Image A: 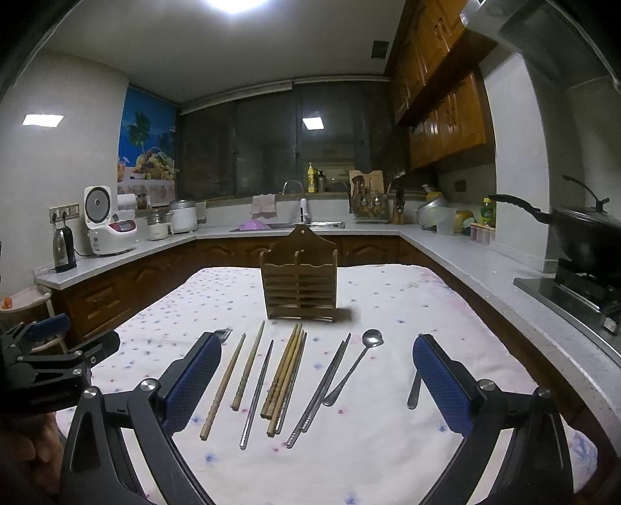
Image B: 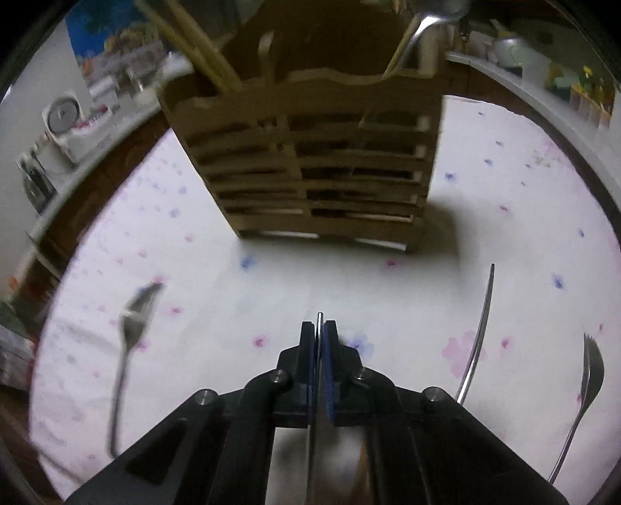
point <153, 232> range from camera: 8.6 inches
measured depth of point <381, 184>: 4.7 inches
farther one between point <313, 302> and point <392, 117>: Point <313, 302>
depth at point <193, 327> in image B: 5.9 inches
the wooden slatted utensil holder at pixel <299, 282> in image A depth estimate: 18.0 inches
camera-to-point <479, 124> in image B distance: 9.6 inches
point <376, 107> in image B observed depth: 3.2 inches
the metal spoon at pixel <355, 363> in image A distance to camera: 13.1 inches
